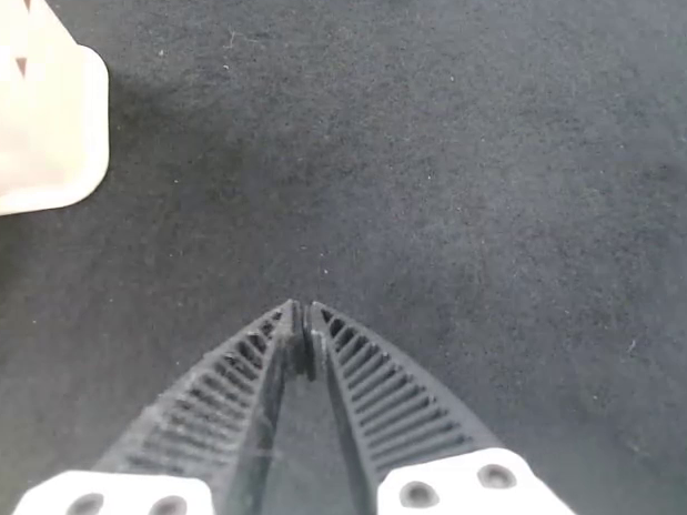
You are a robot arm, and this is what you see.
Question: Kindly provide the distance between the basket at column 49, row 124 and pixel column 232, row 422. [mm] A rough figure will do. Digits only.
Answer: 130

Question: is pixel column 537, row 375 closer than 70 mm to the camera
True or false?
Answer: false

Question: From the camera, how far is pixel column 327, row 104? [mm] A rough figure will do. Digits only.
Answer: 193

Question: What distance separates the basket at column 49, row 124 from the camera? [mm] A rough figure will do. Digits only.
Answer: 167

